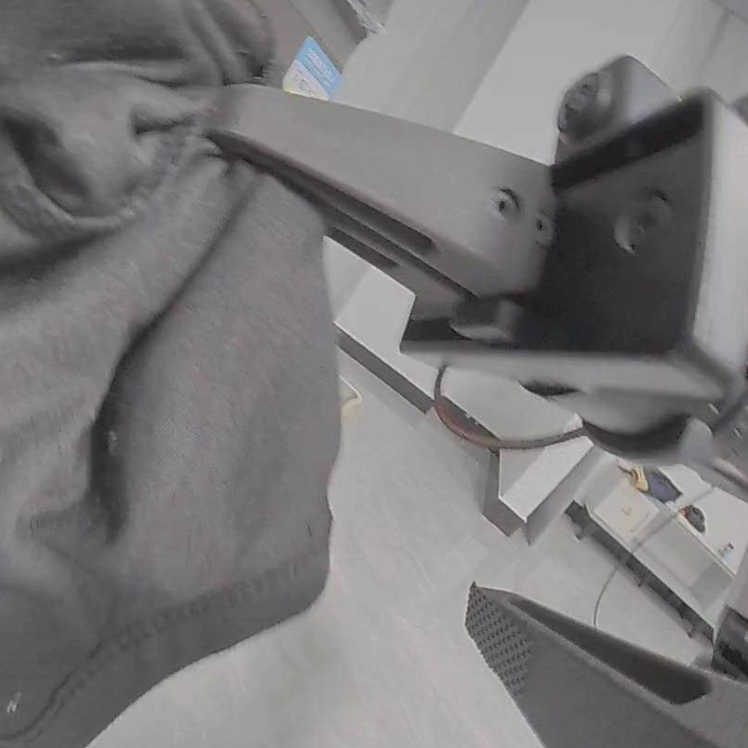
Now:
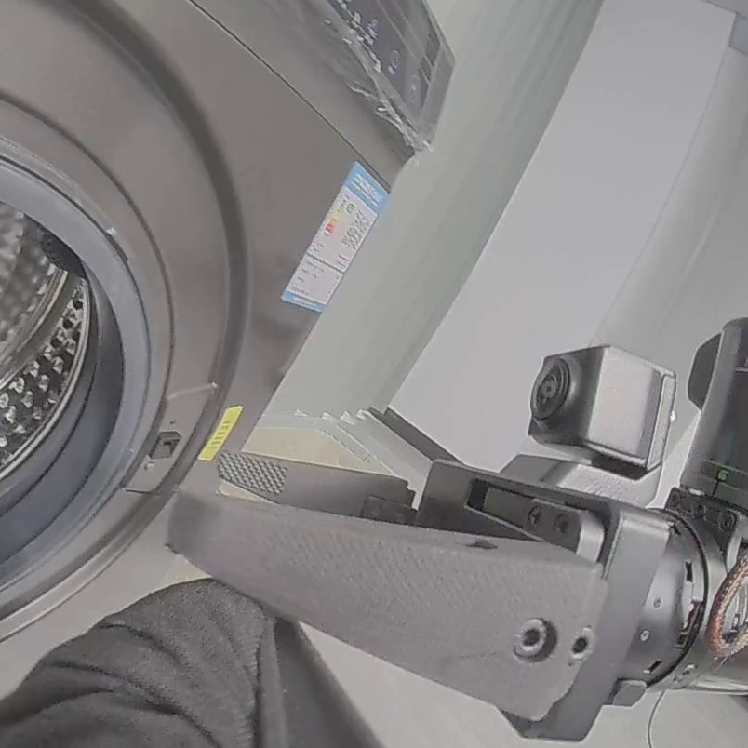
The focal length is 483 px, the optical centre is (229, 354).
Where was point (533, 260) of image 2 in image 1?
hidden
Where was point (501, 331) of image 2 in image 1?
hidden
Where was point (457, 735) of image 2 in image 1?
[408, 631]
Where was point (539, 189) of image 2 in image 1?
[490, 111]
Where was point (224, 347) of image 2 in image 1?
hidden
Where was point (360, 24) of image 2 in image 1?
out of view
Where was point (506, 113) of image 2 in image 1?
[461, 33]
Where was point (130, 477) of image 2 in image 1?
hidden
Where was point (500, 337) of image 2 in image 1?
hidden
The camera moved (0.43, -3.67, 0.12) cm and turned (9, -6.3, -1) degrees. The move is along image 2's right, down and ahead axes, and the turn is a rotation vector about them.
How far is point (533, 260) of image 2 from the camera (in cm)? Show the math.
Match in image 1: hidden, so can't triangulate
Depth by eye ≈ 206.7 cm
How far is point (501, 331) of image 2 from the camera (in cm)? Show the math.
Match in image 1: hidden, so can't triangulate
Depth by eye ≈ 217.0 cm
